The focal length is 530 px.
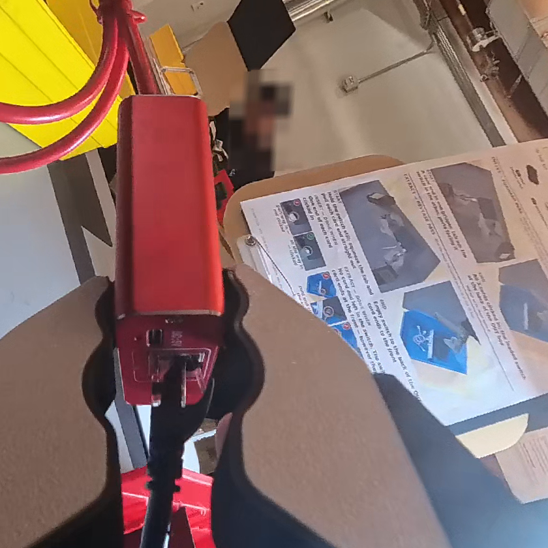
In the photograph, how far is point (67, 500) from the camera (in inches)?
2.54

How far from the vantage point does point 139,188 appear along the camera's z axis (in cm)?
11.6

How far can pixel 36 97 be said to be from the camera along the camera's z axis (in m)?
0.42

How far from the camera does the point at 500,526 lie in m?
0.07

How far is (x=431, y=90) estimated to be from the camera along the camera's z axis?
17.053 ft
